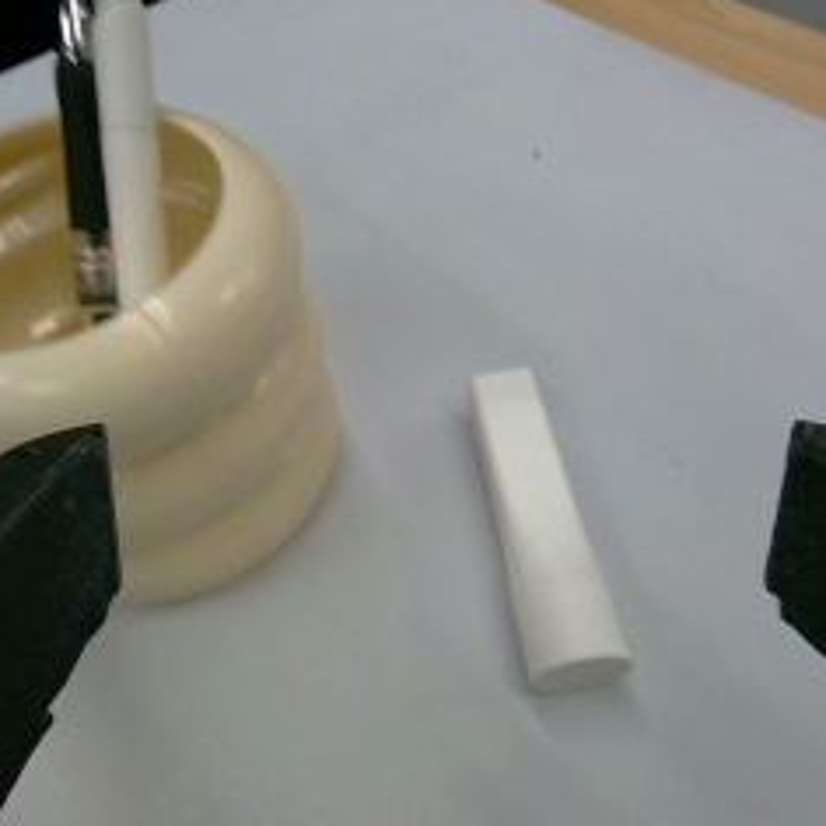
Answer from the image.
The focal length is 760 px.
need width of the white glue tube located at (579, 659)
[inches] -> 0.8 inches wide.
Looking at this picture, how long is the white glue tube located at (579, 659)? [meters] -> around 0.089 meters
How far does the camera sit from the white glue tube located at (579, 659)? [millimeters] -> 170 millimeters from the camera.
